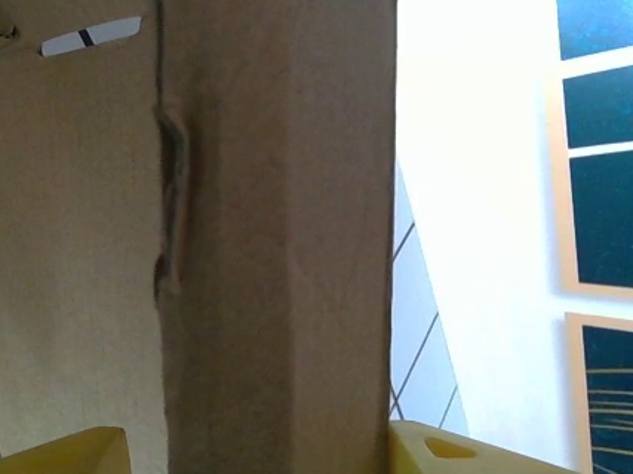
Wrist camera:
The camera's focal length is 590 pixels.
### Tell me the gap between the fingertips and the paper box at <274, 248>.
4.6 cm.

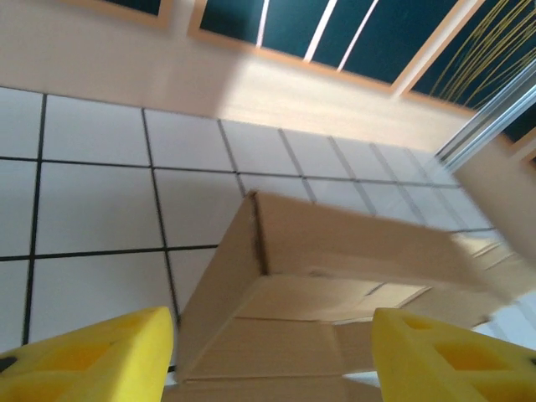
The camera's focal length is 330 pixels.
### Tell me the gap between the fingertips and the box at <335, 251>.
7.7 cm.

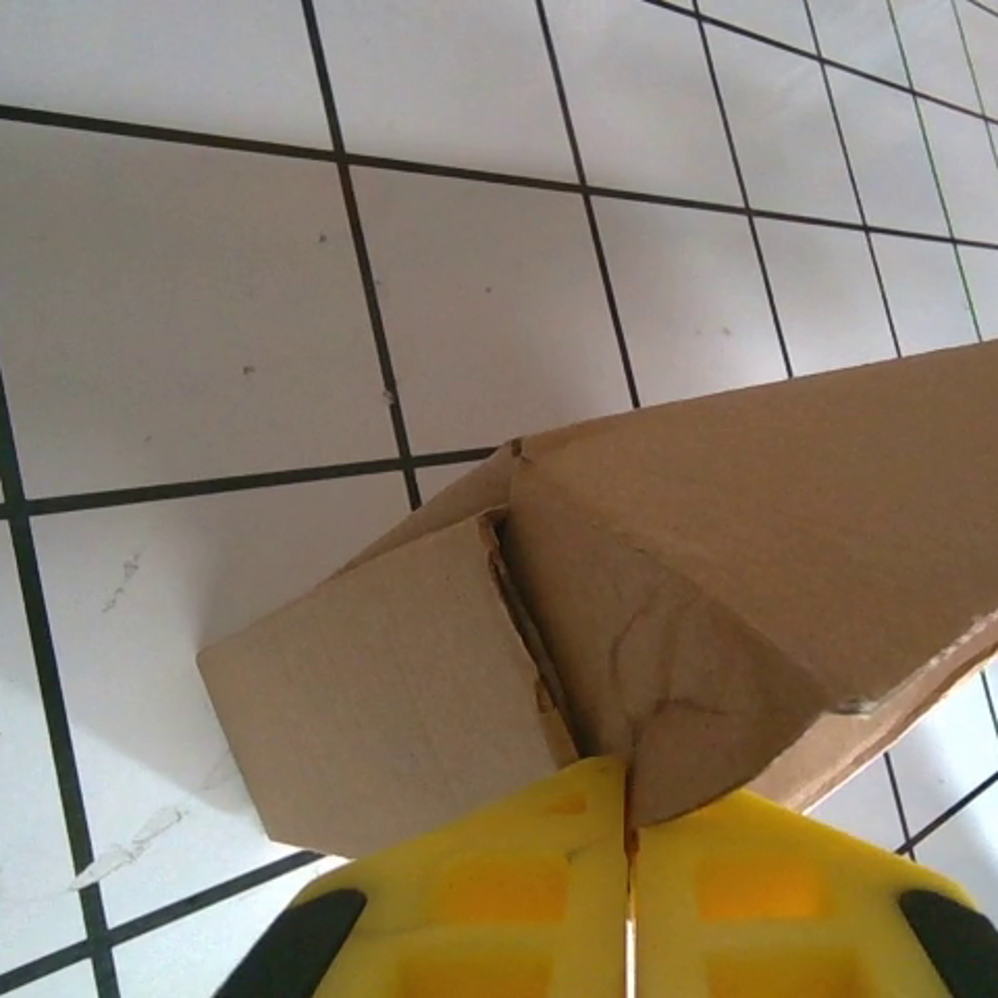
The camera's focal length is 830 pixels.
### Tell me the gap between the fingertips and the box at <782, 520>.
3.7 cm.

